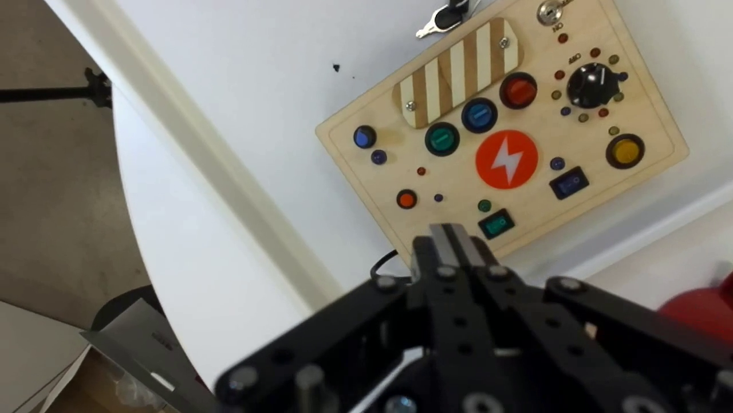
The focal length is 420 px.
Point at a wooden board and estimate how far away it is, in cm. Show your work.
Position in the image: (566, 138)
Edge pixels: (363, 201), (639, 55)
Size in pixels = sqrt((639 - 363)^2 + (201 - 55)^2) = 312 px
True size: about 19.4 cm
Depth = focal length * true size / size in pixels = 420 * 19.4 / 312 = 26.1 cm
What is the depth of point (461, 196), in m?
0.291
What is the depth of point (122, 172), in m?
0.353
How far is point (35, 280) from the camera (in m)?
1.278
